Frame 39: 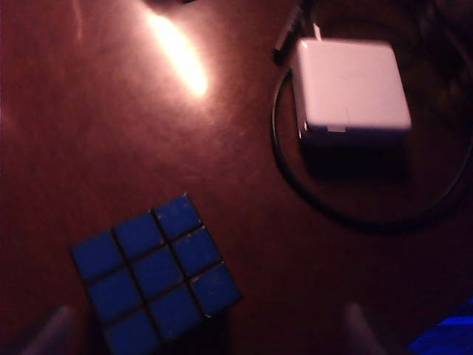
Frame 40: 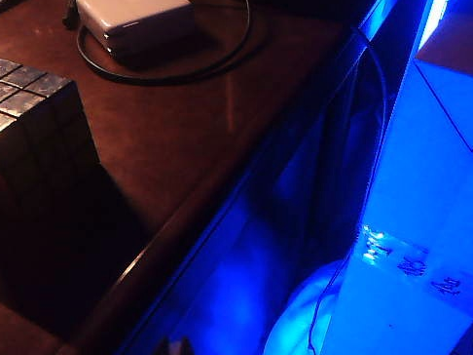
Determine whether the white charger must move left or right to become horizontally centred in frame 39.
left

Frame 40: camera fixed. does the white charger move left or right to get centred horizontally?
right

